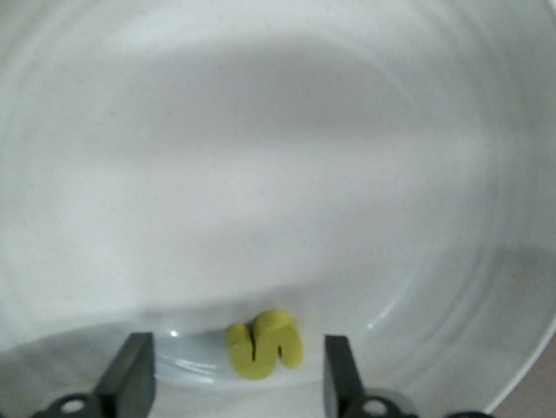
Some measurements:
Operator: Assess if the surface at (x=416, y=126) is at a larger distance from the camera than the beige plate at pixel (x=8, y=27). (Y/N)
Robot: Y
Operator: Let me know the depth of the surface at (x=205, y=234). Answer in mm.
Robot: 159mm
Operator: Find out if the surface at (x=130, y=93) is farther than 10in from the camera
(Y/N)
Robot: N
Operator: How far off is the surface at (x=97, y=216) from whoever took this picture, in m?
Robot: 0.15m
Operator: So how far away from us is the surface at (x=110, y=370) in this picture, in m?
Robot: 0.14m
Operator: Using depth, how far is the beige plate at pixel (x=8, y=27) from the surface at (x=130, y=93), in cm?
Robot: 3cm
